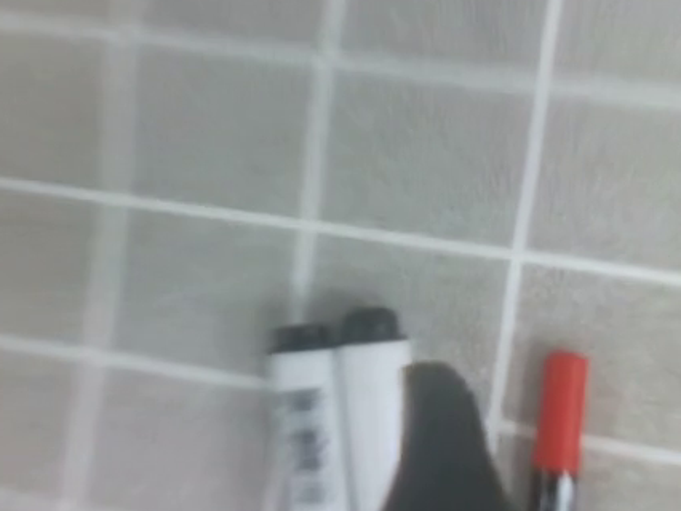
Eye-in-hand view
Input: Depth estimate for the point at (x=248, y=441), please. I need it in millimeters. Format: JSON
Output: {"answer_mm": 242}
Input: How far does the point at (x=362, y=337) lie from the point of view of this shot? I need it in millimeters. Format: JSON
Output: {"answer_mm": 230}
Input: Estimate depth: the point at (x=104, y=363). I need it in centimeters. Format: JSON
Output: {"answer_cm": 24.5}
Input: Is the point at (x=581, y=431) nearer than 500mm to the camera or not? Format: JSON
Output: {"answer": true}
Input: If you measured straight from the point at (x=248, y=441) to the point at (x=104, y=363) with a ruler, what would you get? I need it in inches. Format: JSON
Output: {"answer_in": 1.7}
